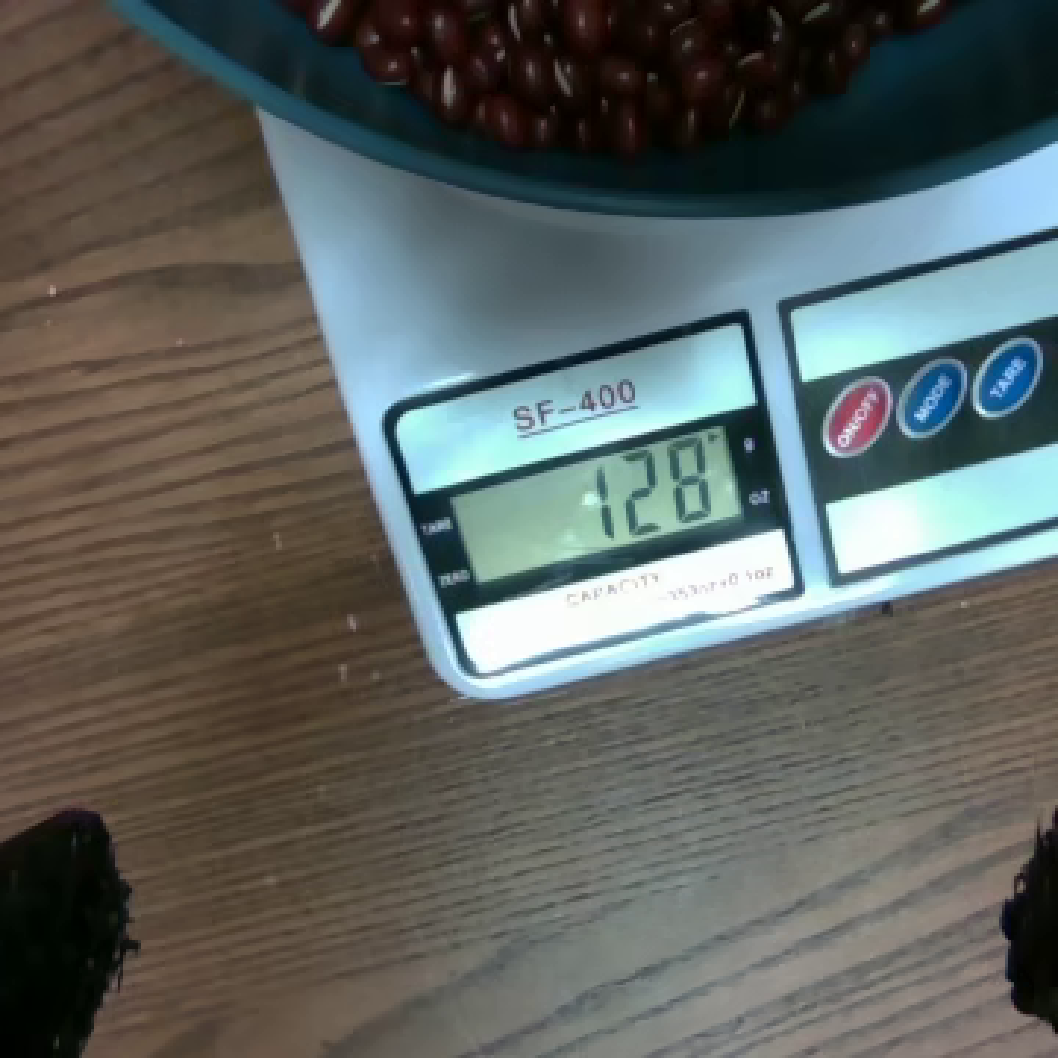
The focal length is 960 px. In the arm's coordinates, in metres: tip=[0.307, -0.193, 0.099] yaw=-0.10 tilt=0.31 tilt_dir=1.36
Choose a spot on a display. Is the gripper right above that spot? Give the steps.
Display: pixel (642, 495)
Going straight down, the gripper lands at: (570, 633)
Error right in the picture: about 0.012 m
Error up in the picture: about 0.027 m
Picture right, in the arm's axes = (cos(yaw), sin(yaw)) = (cos(-0.10), sin(-0.10)) = (0.995, -0.100)
Picture up, in the arm's axes = (-sin(yaw), cos(yaw)) = (0.100, 0.995)
Move = error right * picture right + error up * picture up = 0.012 * (0.995, -0.100) + 0.027 * (0.100, 0.995) = (0.015, 0.026) m
Target = tip + move = (0.307, -0.193) + (0.015, 0.026) = (0.322, -0.167) m
Distance to move = sqrt(0.015^2 + 0.026^2) = 0.030 m
Lined up (within 0.02 m)? 0.030 >= 0.02, so no
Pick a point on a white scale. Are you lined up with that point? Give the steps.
White scale: pixel (727, 427)
Going straight down, the gripper lands at: (570, 633)
Error right in the picture: about 0.028 m
Error up in the picture: about 0.040 m
Picture right, in the arm's axes = (cos(yaw), sin(yaw)) = (cos(-0.10), sin(-0.10)) = (0.995, -0.100)
Picture up, in the arm's axes = (-sin(yaw), cos(yaw)) = (0.100, 0.995)
Move = error right * picture right + error up * picture up = 0.028 * (0.995, -0.100) + 0.040 * (0.100, 0.995) = (0.032, 0.037) m
Target = tip + move = (0.307, -0.193) + (0.032, 0.037) = (0.339, -0.156) m
Distance to move = sqrt(0.032^2 + 0.037^2) = 0.049 m
Lined up (within 0.02 m)? 0.049 >= 0.02, so no
